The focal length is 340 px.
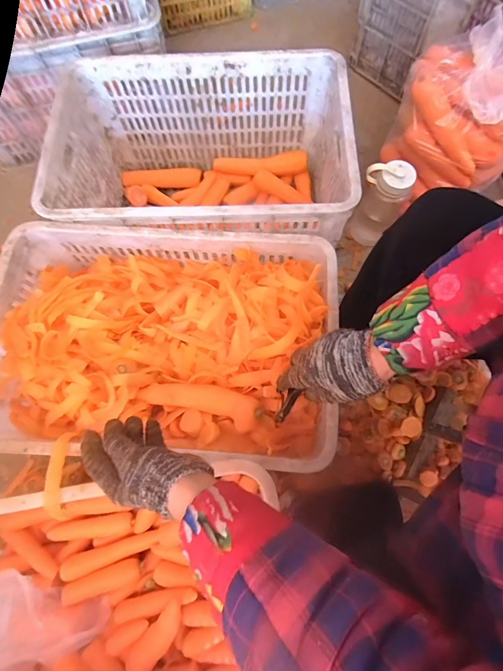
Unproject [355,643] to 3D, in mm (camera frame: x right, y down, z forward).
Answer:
(65, 193, 215)

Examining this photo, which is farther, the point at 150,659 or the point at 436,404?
the point at 436,404

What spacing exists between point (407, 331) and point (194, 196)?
2.373 feet

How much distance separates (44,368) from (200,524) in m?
0.378

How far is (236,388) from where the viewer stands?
50.6 cm

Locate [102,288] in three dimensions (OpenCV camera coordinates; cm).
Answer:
(-24.3, -7.7, 55.9)

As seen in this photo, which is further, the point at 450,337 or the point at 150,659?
the point at 150,659

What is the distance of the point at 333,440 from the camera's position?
0.449 m

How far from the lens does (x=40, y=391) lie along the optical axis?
53.3cm

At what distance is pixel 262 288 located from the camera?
0.514 metres

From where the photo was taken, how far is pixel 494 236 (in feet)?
0.892

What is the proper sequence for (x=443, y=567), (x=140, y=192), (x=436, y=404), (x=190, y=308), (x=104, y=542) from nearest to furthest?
1. (x=443, y=567)
2. (x=190, y=308)
3. (x=104, y=542)
4. (x=436, y=404)
5. (x=140, y=192)

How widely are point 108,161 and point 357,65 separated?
2.536 ft

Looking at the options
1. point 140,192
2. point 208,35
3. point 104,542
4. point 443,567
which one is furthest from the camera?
point 208,35

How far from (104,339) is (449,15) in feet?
3.265

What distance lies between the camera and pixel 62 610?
553 millimetres

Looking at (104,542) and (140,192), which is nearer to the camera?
(104,542)

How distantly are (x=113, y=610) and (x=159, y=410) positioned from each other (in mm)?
384

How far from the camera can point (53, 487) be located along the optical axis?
431mm

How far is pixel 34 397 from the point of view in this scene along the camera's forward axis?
1.748 feet

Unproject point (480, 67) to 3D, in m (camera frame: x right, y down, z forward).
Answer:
(0.397, -0.465, 0.597)

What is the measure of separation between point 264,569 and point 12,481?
670mm

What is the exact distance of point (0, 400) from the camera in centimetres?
55.2
